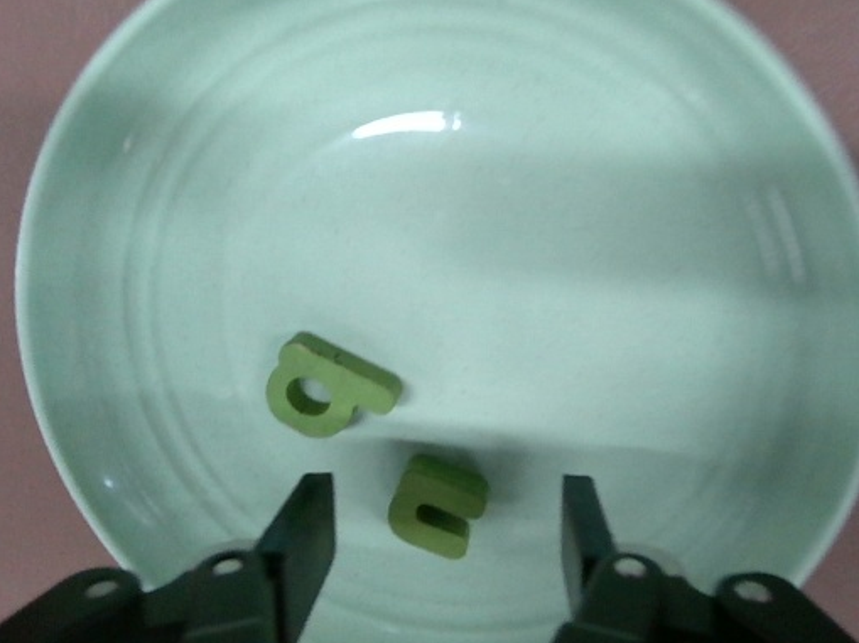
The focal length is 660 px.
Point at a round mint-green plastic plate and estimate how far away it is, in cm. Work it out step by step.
Location: (449, 137)
Opposite edges: (45, 432), (836, 143)
Apparent span = √((836 - 45)² + (432 - 143)²) = 842 px
True span ≈ 19.4 cm
Distance = focal length × true span / apparent span = 660 × 19.4 / 842 = 15.2 cm
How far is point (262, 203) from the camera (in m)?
0.166
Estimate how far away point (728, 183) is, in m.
0.150
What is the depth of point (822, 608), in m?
0.187
